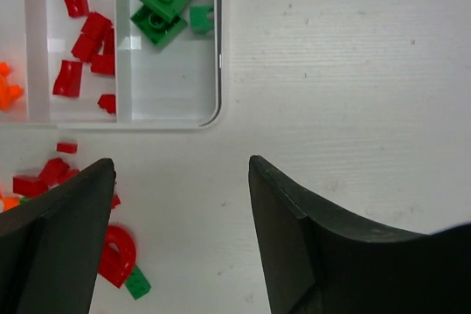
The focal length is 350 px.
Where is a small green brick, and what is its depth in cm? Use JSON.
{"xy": [138, 282], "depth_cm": 30.9}
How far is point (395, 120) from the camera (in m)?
0.279
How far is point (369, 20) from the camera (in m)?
0.278
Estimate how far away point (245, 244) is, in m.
0.303
